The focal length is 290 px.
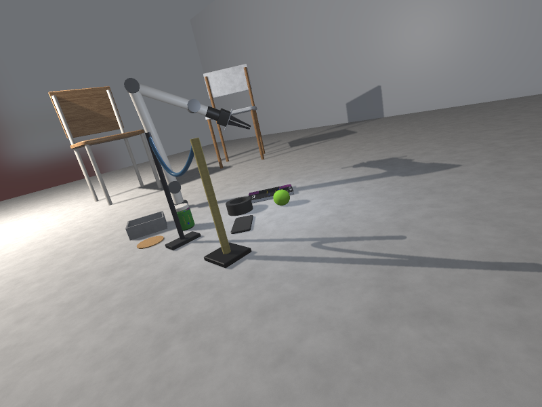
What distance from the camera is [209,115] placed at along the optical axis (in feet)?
4.887

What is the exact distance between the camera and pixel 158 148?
1.411m

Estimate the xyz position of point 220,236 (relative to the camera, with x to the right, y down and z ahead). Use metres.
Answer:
(-0.145, 0.094, 0.831)

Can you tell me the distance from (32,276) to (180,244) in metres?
0.562

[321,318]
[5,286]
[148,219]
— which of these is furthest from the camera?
[148,219]

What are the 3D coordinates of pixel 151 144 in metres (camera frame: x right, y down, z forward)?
(-0.388, -0.190, 0.938)

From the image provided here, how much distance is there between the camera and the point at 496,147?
1.357 m

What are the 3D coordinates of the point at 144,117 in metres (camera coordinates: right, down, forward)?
(-0.595, -0.407, 1.362)

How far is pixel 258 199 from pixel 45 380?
0.946m

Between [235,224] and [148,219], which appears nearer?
[235,224]

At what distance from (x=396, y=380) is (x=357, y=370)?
2.08 inches

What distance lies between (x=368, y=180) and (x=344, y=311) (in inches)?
33.98

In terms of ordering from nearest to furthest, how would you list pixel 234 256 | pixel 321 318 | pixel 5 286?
1. pixel 321 318
2. pixel 234 256
3. pixel 5 286

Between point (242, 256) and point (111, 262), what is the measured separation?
51.8cm

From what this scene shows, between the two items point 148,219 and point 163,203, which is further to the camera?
point 163,203

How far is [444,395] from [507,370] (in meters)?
0.093

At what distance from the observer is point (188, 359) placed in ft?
1.669

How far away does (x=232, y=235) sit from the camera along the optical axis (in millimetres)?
1015

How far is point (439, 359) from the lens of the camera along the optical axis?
407 millimetres

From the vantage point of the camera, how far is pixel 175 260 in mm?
916

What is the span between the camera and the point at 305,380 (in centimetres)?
42.1

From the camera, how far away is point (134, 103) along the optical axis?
1.345m

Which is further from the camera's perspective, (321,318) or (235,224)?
(235,224)
